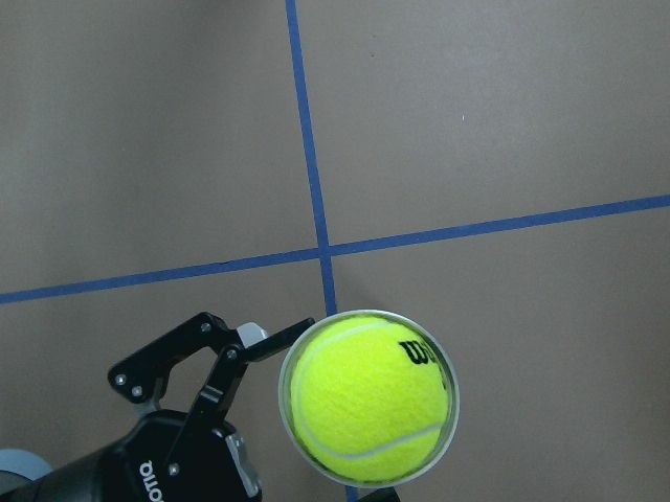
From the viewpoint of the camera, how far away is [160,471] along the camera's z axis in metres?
0.229

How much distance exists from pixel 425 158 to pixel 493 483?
0.925 feet

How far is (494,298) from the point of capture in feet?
1.359

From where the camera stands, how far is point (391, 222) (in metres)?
0.438

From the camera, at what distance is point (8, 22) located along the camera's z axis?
53.3cm

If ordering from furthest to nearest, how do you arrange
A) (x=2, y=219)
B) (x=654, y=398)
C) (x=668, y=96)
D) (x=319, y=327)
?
(x=2, y=219) → (x=668, y=96) → (x=654, y=398) → (x=319, y=327)

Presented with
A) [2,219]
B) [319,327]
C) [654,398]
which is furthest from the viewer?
[2,219]

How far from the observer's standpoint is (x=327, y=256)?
0.439 meters

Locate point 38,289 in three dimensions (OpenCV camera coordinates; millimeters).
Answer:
(-289, 39, 469)

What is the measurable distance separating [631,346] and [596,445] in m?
0.085

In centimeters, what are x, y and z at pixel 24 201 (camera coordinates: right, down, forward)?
(-31.5, -4.9, 48.9)

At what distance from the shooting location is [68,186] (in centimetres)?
48.6

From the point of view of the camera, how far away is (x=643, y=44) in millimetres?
440

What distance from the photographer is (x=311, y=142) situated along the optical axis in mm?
462

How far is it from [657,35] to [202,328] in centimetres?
47.6

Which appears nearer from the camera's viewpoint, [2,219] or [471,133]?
[471,133]

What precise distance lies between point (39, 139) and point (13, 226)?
3.69 inches

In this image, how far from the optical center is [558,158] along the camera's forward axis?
1.410ft

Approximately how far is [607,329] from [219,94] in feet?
1.365

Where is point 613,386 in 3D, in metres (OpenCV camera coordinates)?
(0.226, 0.111, 0.390)

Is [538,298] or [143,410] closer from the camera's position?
[143,410]

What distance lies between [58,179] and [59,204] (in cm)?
2.7

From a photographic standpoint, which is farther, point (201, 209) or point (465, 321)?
point (201, 209)
